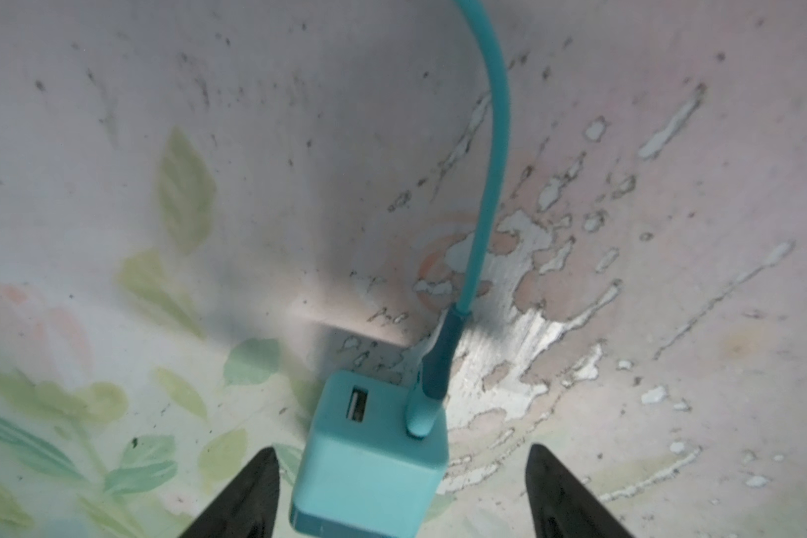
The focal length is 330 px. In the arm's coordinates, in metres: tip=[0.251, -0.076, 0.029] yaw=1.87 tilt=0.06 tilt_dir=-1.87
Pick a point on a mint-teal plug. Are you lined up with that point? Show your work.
Mint-teal plug: at (369, 458)
Where the gripper would land: (402, 451)
Offset right in the picture ≈ -0.008 m
Offset up in the picture ≈ 0.006 m (as if seen from straight overhead; perspective puts the point's pixel below the landing spot)
Picture right, in the arm's axes = (cos(yaw), sin(yaw)) = (cos(1.87), sin(1.87)) = (-0.295, 0.956)
Picture up, in the arm's axes = (-sin(yaw), cos(yaw)) = (-0.956, -0.295)
Move = offset right × picture right + offset up × picture up = -0.008 × (-0.295, 0.956) + 0.006 × (-0.956, -0.295) = (-0.003, -0.009) m
Target = tip + move = (0.251, -0.076) + (-0.003, -0.009) = (0.248, -0.085) m
Distance to move = √((-0.003)² + (-0.009)²) = 0.009 m
Lined up (within 0.02 m)? 0.009 < 0.02, so yes
